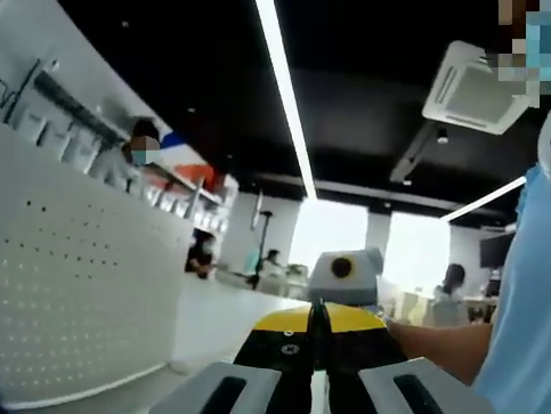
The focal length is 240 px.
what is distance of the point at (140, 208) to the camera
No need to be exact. ~38 cm
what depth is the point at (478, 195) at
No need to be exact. ~378 cm
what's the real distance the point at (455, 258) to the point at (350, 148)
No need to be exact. ~392 cm
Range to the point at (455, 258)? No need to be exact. ~452 cm
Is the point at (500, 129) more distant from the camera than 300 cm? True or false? false
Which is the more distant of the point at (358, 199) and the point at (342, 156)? the point at (358, 199)
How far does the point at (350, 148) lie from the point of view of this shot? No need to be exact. ~350 cm
